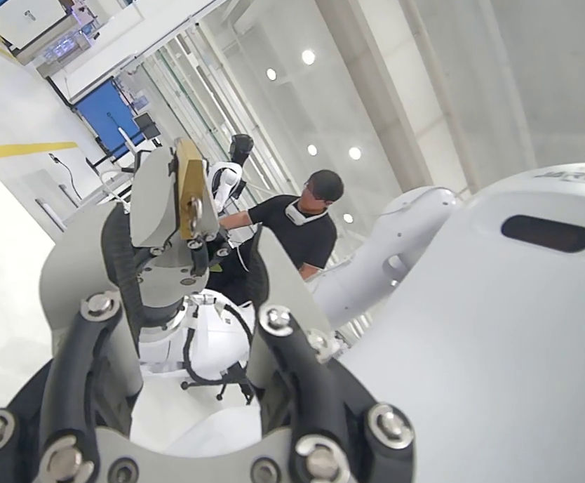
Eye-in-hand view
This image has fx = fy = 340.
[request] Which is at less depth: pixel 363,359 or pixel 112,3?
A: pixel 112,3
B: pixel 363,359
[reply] B: pixel 363,359
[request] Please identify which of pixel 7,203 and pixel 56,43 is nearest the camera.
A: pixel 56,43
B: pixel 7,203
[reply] B: pixel 7,203
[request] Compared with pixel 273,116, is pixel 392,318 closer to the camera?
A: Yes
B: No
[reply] A: Yes
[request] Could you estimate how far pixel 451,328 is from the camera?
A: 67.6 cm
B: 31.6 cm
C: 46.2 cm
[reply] B: 31.6 cm
